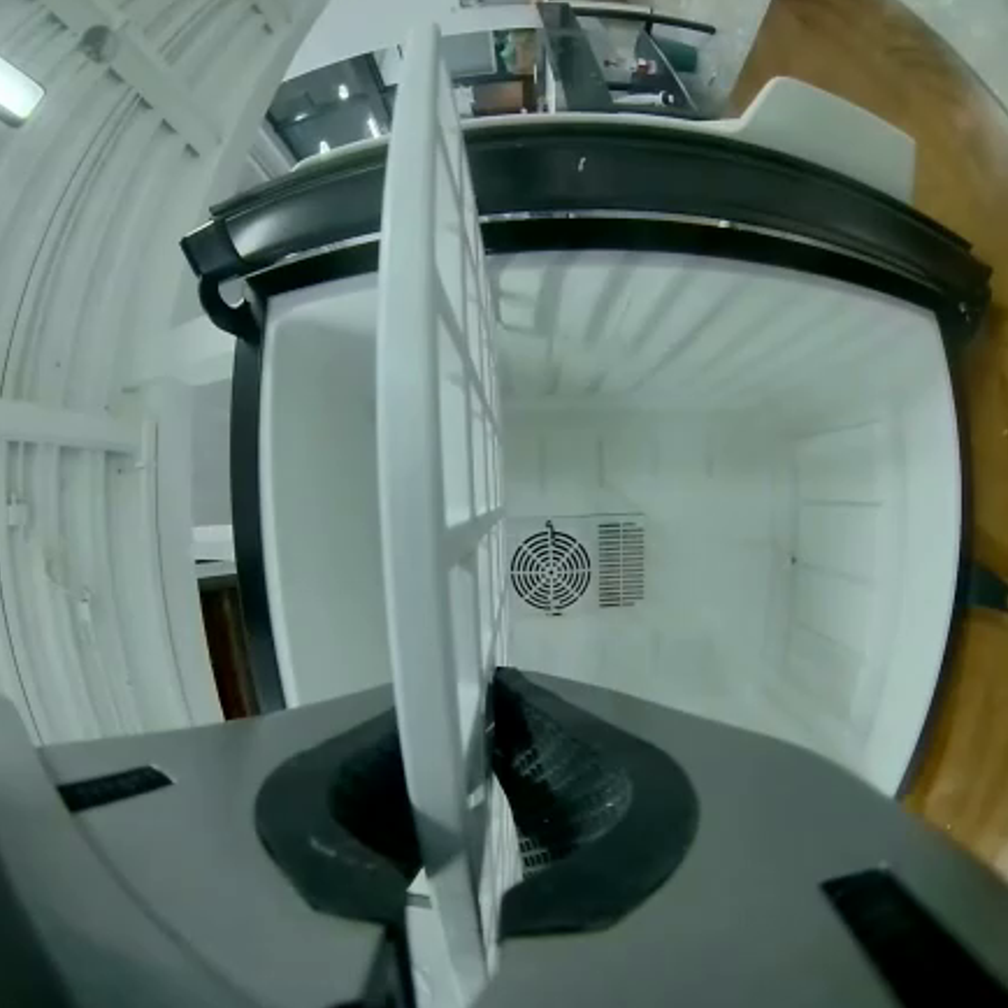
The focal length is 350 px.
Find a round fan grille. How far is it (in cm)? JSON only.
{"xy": [549, 565], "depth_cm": 34.3}
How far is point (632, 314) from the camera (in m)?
0.177
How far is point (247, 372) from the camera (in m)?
0.162
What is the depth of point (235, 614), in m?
1.709
